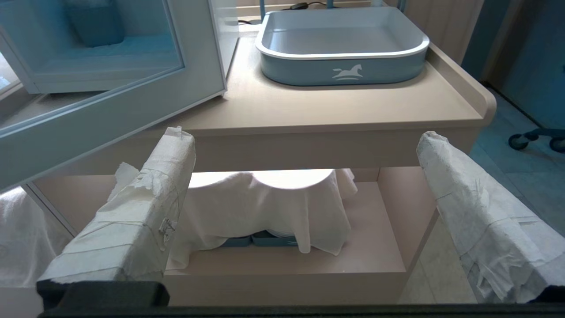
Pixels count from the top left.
- Could you estimate how far point [290, 179] is from the camera?
a) 27.6 inches
b) 56.5 inches
c) 115.7 inches
- a
- Could you tell me how far apart point [290, 179] and point [159, 129] really are?
a) 1.5 inches
b) 3.1 inches
c) 6.5 inches
d) 13.3 inches
- d
- What depth does the camera see point [540, 192] at?
a) 27.3 inches
b) 39.8 inches
c) 58.2 inches
- c
- Work out how far point [35, 93] is from the camera's viewpoint.
a) 33.9 inches
b) 54.1 inches
c) 86.3 inches
d) 21.3 inches
- d
